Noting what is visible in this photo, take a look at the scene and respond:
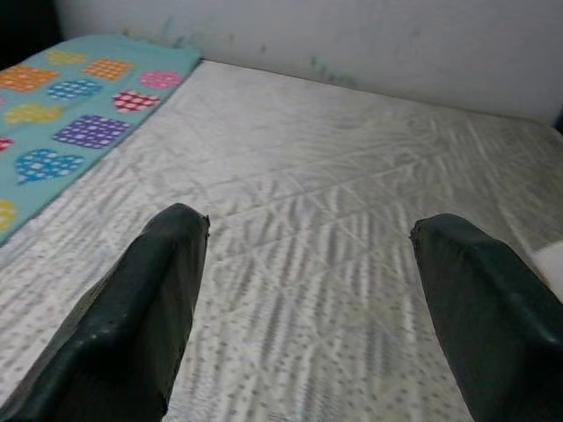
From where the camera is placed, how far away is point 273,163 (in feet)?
2.607

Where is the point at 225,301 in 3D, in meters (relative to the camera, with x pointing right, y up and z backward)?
(-0.080, -0.133, -0.515)

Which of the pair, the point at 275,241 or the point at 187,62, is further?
the point at 187,62

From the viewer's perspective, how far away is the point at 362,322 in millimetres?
519

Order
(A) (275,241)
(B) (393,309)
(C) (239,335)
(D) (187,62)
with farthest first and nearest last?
(D) (187,62) > (A) (275,241) > (B) (393,309) > (C) (239,335)

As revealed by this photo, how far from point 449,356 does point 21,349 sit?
512 mm

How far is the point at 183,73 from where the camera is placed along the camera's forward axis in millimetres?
1084

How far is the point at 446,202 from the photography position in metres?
0.771

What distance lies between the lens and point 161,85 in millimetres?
1010

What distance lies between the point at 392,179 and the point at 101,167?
2.029 feet

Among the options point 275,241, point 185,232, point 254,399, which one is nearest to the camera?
point 185,232

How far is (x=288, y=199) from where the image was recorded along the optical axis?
0.710 m

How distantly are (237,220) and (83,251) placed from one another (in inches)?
9.87

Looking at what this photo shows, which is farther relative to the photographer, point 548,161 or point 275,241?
point 548,161

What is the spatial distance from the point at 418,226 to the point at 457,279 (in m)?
0.029

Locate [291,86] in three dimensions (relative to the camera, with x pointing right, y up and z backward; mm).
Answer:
(32, 390, -1134)

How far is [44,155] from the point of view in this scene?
0.716m

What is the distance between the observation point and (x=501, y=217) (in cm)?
76.1

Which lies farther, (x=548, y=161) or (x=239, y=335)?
(x=548, y=161)

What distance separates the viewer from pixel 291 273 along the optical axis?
0.568 meters

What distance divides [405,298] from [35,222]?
608 millimetres

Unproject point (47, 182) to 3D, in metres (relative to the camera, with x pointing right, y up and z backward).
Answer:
(-0.430, 0.050, -0.658)

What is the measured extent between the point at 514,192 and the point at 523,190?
36mm
